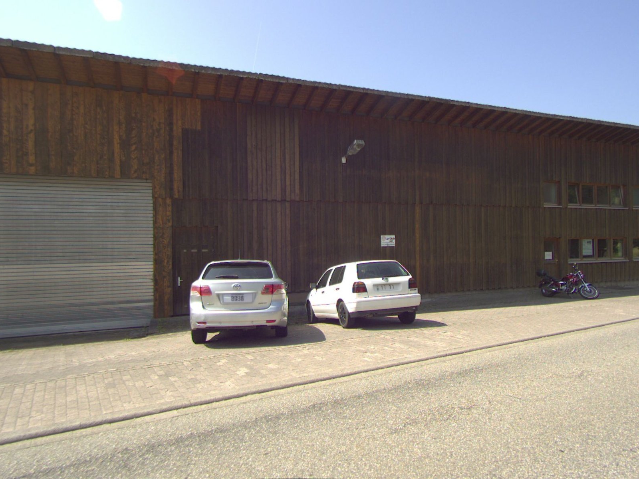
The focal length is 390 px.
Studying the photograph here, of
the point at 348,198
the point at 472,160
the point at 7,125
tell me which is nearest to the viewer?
the point at 7,125

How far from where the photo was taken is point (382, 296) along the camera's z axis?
801 cm

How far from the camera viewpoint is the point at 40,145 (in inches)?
406

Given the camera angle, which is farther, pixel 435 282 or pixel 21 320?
pixel 435 282

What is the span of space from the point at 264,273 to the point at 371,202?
8.37 m

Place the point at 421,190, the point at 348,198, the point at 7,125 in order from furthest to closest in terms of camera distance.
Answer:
the point at 421,190 → the point at 348,198 → the point at 7,125

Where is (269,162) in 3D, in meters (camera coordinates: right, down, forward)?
(-1.65, -2.43, 12.86)

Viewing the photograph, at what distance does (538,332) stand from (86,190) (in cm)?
1184

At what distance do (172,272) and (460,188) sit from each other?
36.8 ft

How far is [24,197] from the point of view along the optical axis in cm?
1045

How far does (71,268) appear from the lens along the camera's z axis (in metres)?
10.9

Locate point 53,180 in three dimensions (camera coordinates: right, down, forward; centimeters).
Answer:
(-748, -160, 1075)

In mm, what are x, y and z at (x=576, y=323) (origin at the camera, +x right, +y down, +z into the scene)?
(5513, 1734, 8700)

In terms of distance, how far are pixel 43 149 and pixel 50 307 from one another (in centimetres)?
419

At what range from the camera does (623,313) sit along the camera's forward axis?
400 inches

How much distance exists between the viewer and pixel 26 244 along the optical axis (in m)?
10.5

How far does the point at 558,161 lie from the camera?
59.0 feet

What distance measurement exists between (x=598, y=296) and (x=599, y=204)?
7.09 metres

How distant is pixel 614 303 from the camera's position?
11.8 m

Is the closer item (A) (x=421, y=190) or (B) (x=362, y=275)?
(B) (x=362, y=275)

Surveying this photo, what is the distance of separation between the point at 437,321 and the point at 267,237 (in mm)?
6222

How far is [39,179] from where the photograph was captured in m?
10.6
